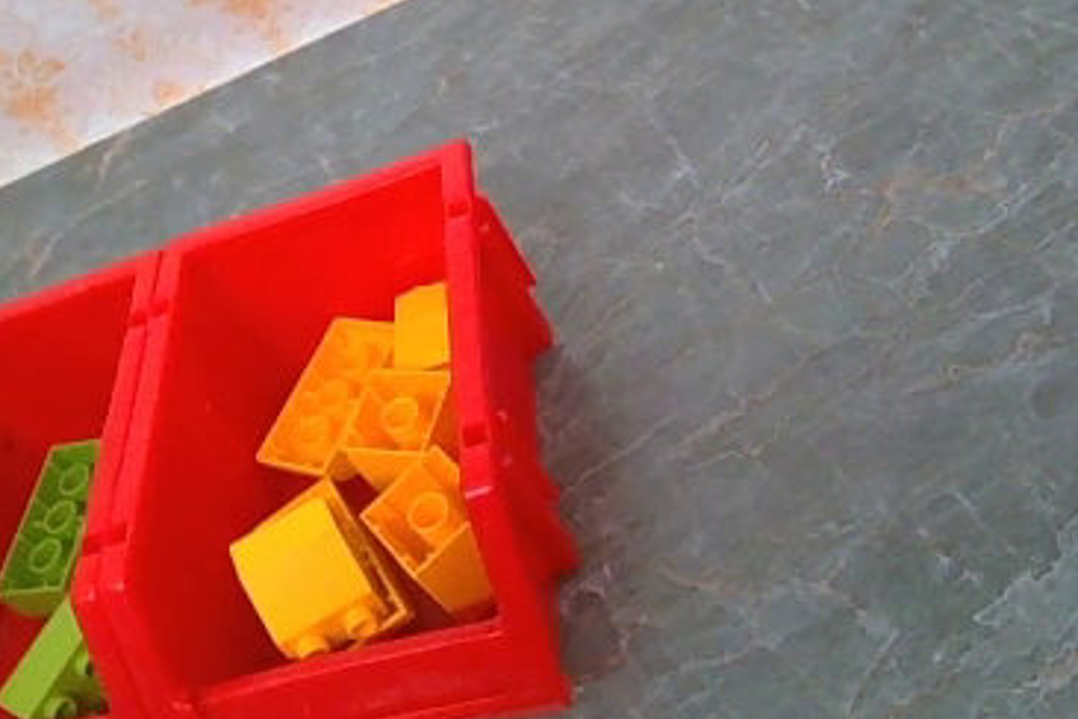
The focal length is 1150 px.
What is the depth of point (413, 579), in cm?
34.8
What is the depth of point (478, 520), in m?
0.297
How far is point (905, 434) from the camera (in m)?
0.351
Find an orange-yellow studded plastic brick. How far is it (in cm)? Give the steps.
Position in the image: (304, 443)
Opposite edges: (302, 472), (352, 318)
Apparent size = sqrt((352 - 302)**2 + (472 - 318)**2) = 162 px
Real size ~ 5.7 cm
Depth = focal length * real size / apparent size = 1150 * 5.7 / 162 = 40.5 cm
